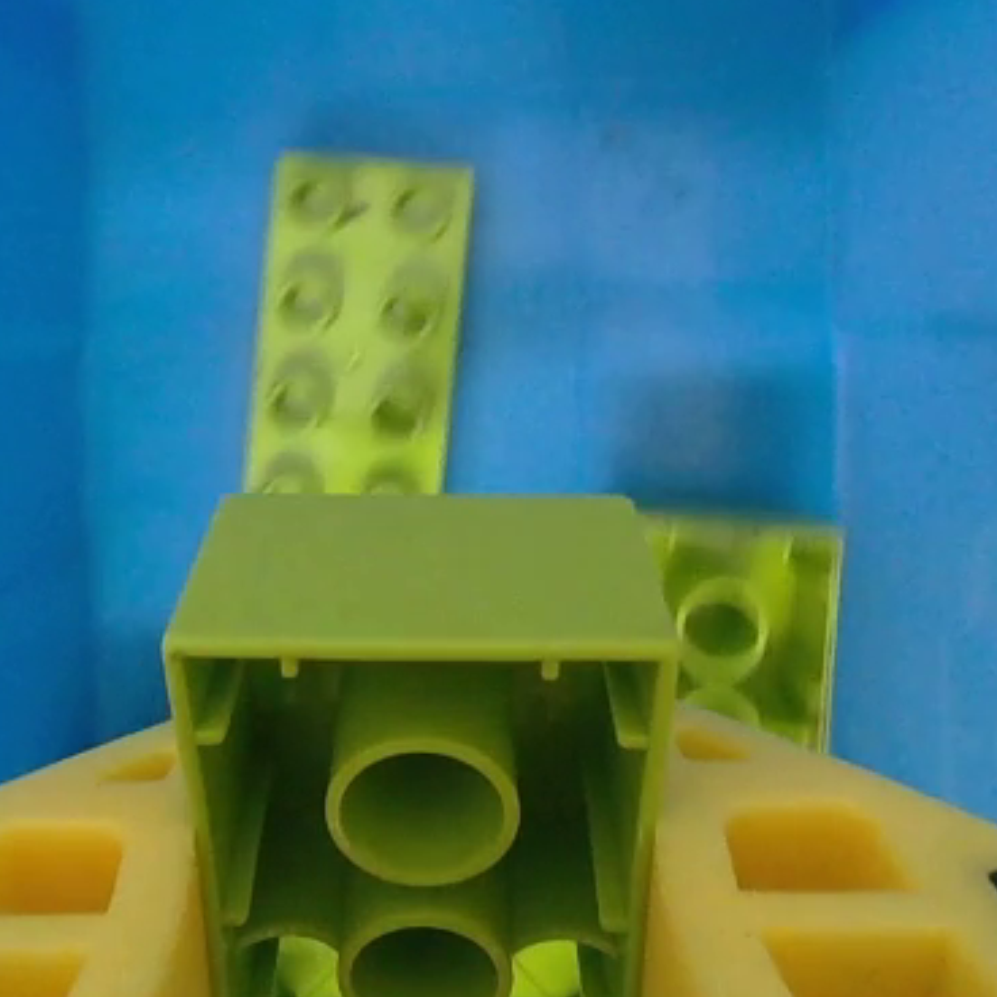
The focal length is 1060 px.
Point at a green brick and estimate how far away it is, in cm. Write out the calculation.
Pixel: (423, 686)
Edge pixels: (182, 754), (662, 754)
Size in the image = 662 - 182 = 480 px
True size: about 2.9 cm
Distance = focal length * true size / size in the image = 1060 * 2.9 / 480 = 6.4 cm
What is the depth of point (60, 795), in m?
0.074
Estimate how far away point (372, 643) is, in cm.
6.3
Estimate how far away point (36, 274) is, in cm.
17.0
